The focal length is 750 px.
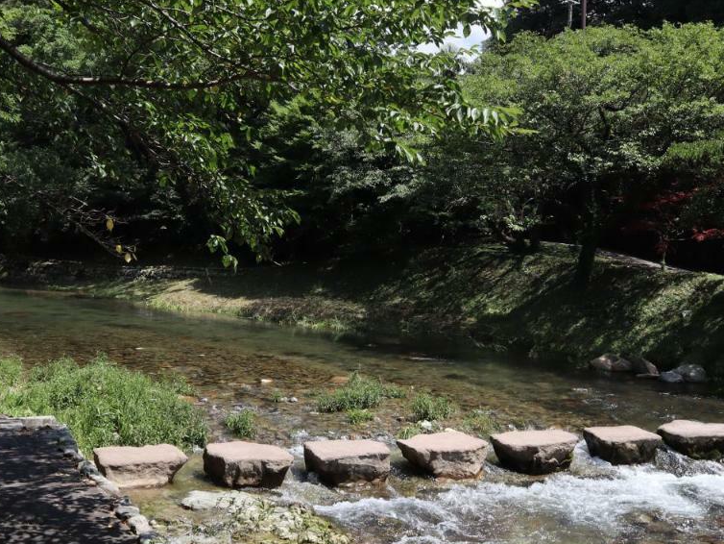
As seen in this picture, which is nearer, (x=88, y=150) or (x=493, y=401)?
(x=88, y=150)

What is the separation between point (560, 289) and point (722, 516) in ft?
45.4

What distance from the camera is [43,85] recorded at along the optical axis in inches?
272

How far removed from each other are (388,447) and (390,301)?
50.4 ft

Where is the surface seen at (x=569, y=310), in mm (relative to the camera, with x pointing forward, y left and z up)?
(20442, -5702, -1048)

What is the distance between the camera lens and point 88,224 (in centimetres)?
702

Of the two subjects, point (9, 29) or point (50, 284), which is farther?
point (50, 284)

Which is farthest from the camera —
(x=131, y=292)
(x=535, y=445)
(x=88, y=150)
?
(x=131, y=292)

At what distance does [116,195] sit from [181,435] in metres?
27.3

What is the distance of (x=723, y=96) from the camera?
60.7ft

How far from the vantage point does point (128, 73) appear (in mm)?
6672

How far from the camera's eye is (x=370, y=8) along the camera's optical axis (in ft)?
17.8

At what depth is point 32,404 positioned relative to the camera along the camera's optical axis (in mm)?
10618

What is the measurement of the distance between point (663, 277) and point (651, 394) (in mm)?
6595

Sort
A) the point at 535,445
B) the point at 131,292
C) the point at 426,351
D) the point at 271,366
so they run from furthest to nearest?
the point at 131,292, the point at 426,351, the point at 271,366, the point at 535,445

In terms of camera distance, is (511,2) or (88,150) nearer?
(511,2)

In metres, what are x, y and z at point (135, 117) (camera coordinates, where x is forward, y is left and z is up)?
(6.52, 1.99, 1.36)

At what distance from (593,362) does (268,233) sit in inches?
492

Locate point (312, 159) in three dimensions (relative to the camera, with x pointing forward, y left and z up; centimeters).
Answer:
(2822, 188, 432)

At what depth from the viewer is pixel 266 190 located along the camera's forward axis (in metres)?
6.69

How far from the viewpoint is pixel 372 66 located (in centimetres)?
533

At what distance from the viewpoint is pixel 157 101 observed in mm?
6562

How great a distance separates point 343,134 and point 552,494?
17.7 m
